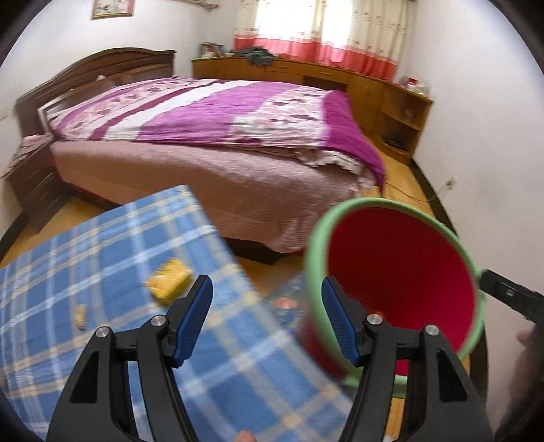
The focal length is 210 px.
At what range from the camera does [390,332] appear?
64 mm

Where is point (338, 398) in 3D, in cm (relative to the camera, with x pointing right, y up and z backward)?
(5.6, -14.3, -12.1)

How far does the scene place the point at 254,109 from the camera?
2.575ft

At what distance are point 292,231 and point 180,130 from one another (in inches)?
20.56

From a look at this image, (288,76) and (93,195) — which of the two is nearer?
(93,195)

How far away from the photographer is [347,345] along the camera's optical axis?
71 mm

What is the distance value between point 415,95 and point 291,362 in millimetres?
2376

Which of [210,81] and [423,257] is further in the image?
[210,81]

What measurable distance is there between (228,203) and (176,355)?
0.591 meters

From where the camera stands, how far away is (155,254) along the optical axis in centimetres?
21.1

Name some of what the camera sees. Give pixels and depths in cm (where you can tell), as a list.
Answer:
- little pale scrap (81, 316)
- small yellow box (168, 281): 17.3 cm
- blue plaid cloth (102, 258): 19.2 cm

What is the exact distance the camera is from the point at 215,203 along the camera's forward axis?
64.6 centimetres

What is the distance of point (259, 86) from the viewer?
4.556 feet

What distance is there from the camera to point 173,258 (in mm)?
210

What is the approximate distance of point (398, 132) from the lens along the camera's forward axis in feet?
6.439

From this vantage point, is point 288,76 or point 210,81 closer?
point 210,81

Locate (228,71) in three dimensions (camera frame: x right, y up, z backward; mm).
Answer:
(-579, 2175, -2341)

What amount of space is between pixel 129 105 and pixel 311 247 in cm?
163.7
